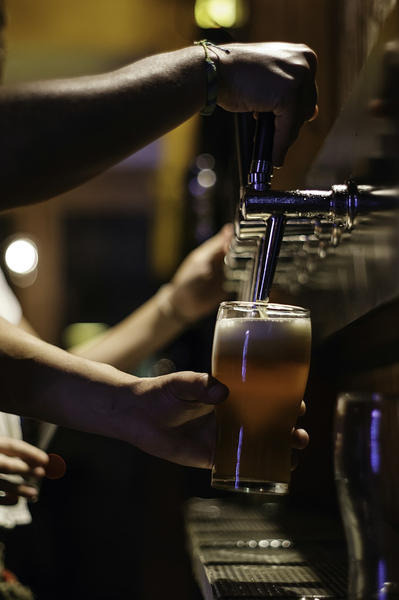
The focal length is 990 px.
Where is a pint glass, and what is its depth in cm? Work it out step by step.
Pixel: (258, 393)
Opposite edges: (251, 491), (265, 303)
Size in the image = √((265 − 251)² + (491 − 303)²) = 189 px
Real size ≈ 15.0 cm
Depth = focal length × real size ÷ size in the image = 990 × 15.0 ÷ 189 = 78.6 cm
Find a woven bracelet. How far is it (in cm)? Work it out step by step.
Pixel: (210, 77)
Opposite edges: (209, 41), (211, 114)
Size in the image = √((211 − 209)² + (114 − 41)²) = 73 px
Real size ≈ 5.7 cm
Depth = focal length × real size ÷ size in the image = 990 × 5.7 ÷ 73 = 77.3 cm
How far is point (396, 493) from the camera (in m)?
0.74
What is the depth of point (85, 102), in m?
0.74
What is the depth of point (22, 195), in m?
0.76
